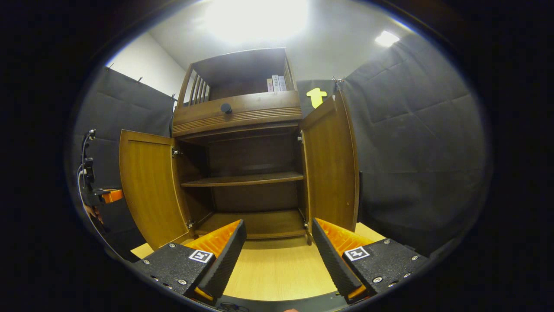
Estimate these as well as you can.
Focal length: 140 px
Depth reading at point (375, 130)?
A: 0.75 m
B: 2.15 m
C: 1.52 m
D: 1.07 m
A
0.32 m: is point (258, 83) farther than that from the camera?
A: Yes
B: No
A
which one is more distant the round dark knob near (226, 108) or the bottom board near (259, 223)
A: the round dark knob
B: the bottom board
B
